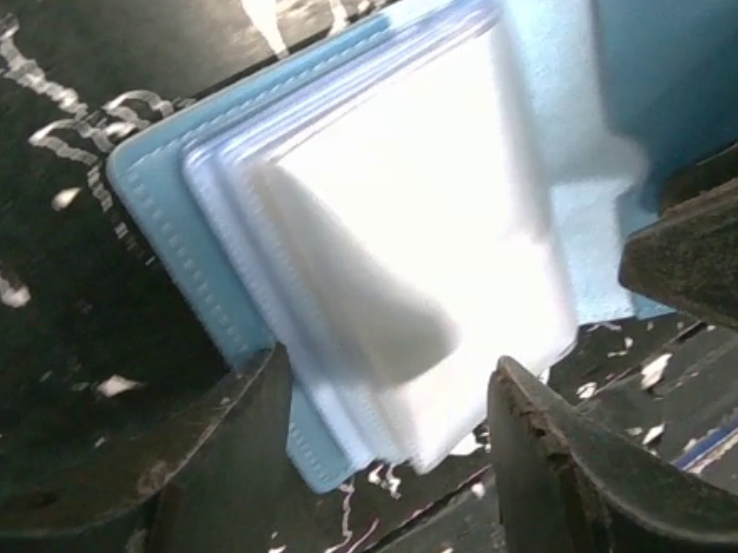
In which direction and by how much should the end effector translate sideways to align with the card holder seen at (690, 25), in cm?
Around 6.0 centimeters right.

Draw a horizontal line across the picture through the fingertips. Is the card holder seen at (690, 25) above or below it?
In the picture, the card holder seen at (690, 25) is above the fingertips.

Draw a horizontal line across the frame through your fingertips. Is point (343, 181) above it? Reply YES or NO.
YES.

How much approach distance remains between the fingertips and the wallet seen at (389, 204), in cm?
The wallet seen at (389, 204) is 2.1 centimeters ahead.

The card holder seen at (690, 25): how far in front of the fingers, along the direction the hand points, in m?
About 0.046 meters along the axis.

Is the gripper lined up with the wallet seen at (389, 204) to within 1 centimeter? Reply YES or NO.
NO

